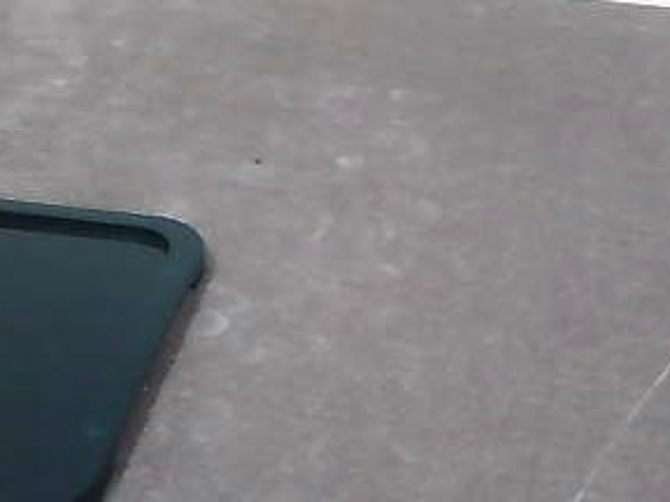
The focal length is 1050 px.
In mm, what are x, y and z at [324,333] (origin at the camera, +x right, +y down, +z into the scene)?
(-4, 28, 357)

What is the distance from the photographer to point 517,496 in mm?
295

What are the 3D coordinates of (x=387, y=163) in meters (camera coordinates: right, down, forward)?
(0.024, -0.039, 0.473)

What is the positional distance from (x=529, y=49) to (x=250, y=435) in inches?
14.74

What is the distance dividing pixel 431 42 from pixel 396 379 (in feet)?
1.043

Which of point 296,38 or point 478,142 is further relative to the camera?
point 296,38

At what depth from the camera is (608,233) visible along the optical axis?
16.97 inches

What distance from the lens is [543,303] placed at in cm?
38.3

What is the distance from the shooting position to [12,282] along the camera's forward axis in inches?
14.37

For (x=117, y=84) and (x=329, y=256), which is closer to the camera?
(x=329, y=256)

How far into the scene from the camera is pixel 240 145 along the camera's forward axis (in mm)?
479

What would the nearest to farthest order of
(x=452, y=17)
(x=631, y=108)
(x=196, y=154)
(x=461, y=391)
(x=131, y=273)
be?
1. (x=461, y=391)
2. (x=131, y=273)
3. (x=196, y=154)
4. (x=631, y=108)
5. (x=452, y=17)

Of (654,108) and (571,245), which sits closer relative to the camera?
(571,245)

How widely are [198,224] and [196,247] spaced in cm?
3.3

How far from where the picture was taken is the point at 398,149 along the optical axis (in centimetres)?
48.6

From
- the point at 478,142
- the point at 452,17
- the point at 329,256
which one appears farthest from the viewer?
the point at 452,17

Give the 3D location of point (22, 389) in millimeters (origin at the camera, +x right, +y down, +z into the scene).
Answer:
(-94, 42, 315)

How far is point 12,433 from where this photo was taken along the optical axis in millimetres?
297

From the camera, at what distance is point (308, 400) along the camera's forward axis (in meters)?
0.326

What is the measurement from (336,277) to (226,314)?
48mm

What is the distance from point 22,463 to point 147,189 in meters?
0.172

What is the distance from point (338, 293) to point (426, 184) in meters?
0.098

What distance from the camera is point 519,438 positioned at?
31.7 cm
